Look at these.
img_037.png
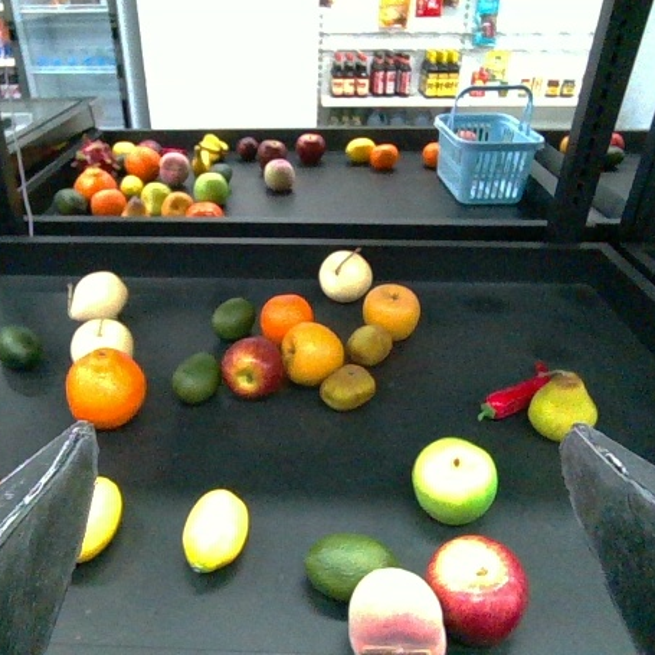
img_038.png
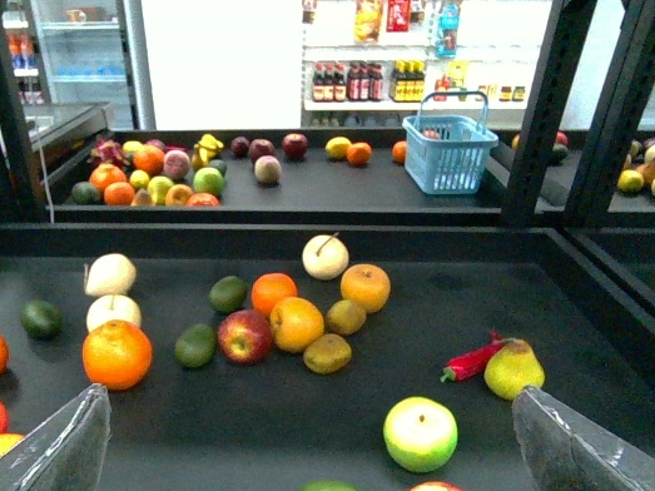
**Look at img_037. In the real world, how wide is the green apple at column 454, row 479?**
8.1 centimeters

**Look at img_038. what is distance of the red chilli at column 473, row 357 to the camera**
72.5 centimeters

